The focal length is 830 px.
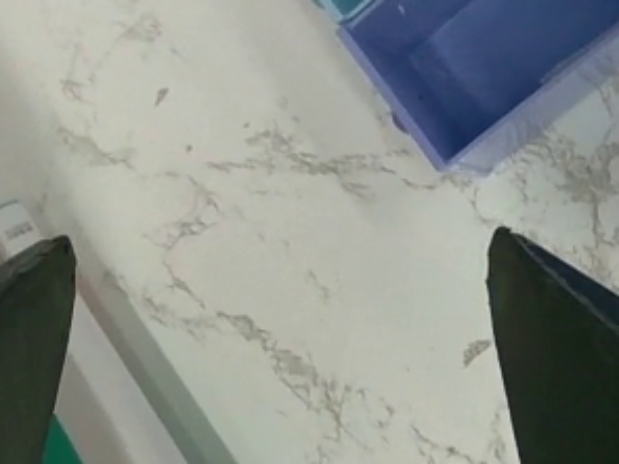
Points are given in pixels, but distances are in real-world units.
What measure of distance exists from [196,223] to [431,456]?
0.574 ft

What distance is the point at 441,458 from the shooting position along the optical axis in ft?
1.30

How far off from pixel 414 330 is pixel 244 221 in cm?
11.0

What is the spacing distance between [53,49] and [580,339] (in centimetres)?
47.7

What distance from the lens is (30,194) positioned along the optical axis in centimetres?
52.4

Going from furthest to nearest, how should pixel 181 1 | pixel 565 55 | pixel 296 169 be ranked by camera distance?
pixel 181 1 > pixel 296 169 > pixel 565 55

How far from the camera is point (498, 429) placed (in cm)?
38.5

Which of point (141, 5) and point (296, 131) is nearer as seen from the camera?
point (296, 131)

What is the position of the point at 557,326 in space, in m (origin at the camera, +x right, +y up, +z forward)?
(0.033, -0.012, 0.112)

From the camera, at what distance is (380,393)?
0.41 metres

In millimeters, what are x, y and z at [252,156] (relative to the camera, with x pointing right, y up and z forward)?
(-31, 42, 447)

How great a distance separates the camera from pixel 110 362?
445mm

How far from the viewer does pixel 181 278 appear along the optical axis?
46.7 cm

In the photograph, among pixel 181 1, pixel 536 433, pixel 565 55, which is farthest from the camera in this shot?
pixel 181 1

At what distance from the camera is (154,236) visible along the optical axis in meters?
0.48

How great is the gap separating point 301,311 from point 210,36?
0.535 feet

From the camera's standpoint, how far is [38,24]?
524mm

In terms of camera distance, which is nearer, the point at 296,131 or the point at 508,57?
the point at 508,57

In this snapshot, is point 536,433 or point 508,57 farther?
point 508,57

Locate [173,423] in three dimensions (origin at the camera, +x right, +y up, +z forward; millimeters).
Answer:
(-76, -105, 468)

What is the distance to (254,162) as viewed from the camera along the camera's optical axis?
1.463 ft

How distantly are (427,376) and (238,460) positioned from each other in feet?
0.38

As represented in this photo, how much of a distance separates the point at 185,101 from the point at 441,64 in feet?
0.51
